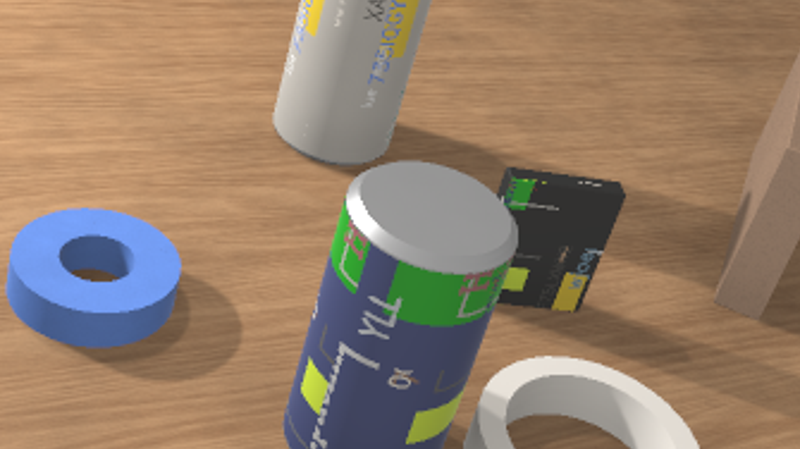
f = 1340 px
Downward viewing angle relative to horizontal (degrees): 34°
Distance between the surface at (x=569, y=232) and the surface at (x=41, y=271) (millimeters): 241 mm
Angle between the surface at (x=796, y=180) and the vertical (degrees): 0°
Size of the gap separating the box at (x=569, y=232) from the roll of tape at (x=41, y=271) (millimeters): 143 mm
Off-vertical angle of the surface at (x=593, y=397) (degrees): 0°
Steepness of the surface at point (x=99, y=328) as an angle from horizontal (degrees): 90°
